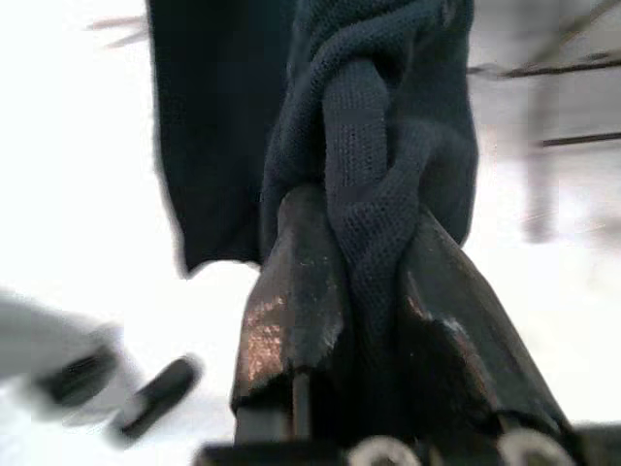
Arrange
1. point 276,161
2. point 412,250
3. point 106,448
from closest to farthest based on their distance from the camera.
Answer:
point 412,250 → point 276,161 → point 106,448

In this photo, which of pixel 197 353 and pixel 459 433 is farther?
pixel 197 353

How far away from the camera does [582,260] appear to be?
82.0cm

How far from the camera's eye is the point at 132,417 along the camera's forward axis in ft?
2.10

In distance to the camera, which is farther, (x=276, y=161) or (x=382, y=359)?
(x=276, y=161)

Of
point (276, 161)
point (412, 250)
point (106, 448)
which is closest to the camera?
point (412, 250)

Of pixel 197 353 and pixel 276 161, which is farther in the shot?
pixel 197 353

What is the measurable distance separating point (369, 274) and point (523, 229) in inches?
35.90

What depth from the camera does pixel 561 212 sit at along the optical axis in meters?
0.87

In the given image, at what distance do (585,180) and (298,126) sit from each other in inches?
41.62

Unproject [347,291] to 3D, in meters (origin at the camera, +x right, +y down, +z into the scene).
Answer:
(0.006, 0.010, 0.060)

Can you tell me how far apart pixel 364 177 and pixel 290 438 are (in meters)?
0.05

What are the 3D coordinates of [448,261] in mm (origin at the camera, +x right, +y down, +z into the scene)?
(21, 5, 58)

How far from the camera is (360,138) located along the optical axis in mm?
69

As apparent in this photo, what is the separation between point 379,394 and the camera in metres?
0.06

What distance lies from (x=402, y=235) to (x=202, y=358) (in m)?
0.76

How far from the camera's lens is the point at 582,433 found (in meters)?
0.06

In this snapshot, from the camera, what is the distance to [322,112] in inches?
2.97

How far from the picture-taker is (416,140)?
0.07m

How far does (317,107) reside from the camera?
7.6 cm

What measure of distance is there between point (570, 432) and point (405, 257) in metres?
0.04

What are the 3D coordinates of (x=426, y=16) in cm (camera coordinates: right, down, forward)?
(2.3, -4.2, 7.8)
